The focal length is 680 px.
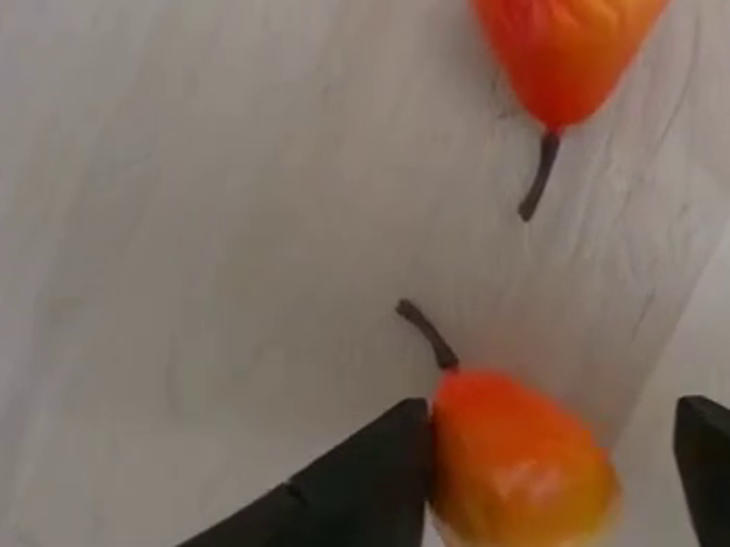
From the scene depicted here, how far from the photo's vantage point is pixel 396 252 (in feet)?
0.38

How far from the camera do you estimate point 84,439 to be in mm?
128

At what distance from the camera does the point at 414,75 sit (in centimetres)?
11.4

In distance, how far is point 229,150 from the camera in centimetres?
12.1

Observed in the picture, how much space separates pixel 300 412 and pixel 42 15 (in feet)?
0.26

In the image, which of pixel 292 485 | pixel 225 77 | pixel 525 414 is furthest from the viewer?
pixel 225 77

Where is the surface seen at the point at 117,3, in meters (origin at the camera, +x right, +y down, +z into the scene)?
(-0.040, -0.045, 0.124)

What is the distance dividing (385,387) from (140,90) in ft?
0.21

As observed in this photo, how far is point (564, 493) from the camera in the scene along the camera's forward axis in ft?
0.30

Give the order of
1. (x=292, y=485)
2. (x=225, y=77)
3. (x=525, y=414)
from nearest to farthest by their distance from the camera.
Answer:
(x=292, y=485), (x=525, y=414), (x=225, y=77)

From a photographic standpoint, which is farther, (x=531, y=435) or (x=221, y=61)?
(x=221, y=61)

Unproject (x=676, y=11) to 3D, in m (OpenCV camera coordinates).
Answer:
(0.051, -0.043, 0.106)

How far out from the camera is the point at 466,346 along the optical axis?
0.11m

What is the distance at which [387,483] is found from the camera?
0.08 meters

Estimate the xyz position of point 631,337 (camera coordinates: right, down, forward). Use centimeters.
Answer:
(4.5, 1.1, 10.8)

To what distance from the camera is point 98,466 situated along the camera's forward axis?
0.13 meters

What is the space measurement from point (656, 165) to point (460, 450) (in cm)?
5.7

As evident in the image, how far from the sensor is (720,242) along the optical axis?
105 millimetres

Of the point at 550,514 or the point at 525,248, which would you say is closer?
the point at 550,514

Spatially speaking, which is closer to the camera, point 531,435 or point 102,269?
point 531,435

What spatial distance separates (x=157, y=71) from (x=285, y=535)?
3.43 inches
